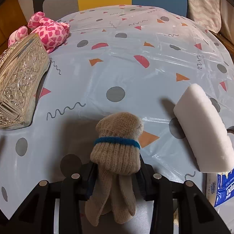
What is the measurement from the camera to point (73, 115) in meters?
0.146

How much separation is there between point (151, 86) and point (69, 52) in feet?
0.681

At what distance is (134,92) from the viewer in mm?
157

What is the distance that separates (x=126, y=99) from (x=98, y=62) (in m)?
0.101

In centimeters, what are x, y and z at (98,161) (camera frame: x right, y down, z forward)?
(-1.4, 3.4, 8.0)

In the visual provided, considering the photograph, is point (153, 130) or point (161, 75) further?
point (161, 75)

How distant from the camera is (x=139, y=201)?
94 mm

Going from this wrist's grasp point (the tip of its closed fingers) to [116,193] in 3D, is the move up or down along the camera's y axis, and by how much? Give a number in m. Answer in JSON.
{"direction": "down", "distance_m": 0.020}

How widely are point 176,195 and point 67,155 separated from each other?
0.125 meters

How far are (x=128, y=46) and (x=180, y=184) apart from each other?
0.255 m

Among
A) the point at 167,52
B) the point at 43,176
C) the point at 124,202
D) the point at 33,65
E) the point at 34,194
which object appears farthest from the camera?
the point at 167,52

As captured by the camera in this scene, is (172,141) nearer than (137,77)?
Yes

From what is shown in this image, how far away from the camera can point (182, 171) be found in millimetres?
105

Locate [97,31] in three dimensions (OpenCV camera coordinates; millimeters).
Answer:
(-58, -267, 266)

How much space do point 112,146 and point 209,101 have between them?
10.3 centimetres

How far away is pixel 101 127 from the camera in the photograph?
98mm

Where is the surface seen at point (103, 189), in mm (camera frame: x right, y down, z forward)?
(-11, 60, 77)

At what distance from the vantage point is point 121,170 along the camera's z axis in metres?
0.076

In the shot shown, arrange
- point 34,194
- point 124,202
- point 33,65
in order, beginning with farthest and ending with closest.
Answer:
point 33,65, point 124,202, point 34,194

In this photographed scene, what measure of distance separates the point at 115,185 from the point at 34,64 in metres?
0.220

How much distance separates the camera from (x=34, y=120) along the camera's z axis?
0.482 ft

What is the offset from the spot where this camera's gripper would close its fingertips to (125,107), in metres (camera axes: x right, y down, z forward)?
(0.011, -0.059, 0.021)

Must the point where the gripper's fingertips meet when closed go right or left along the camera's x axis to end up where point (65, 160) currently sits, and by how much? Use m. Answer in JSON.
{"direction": "left", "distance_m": 0.065}

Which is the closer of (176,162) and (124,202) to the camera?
(124,202)

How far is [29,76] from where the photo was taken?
0.430 ft

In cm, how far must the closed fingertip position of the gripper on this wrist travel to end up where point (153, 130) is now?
5.5

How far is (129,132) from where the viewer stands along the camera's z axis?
87mm
